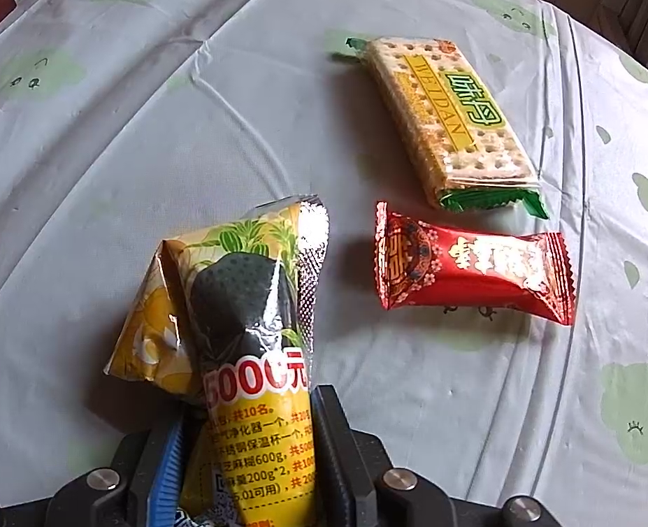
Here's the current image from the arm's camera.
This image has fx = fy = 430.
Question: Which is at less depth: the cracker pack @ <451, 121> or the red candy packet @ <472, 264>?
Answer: the red candy packet

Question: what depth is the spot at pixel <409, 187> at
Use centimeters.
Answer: about 16.2 centimeters

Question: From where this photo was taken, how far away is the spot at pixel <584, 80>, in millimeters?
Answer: about 223 millimeters

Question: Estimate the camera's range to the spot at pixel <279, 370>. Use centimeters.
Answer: about 9.1 centimeters

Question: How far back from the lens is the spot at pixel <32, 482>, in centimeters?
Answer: about 9.7 centimeters

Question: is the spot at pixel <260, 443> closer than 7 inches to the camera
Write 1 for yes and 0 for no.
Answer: 1

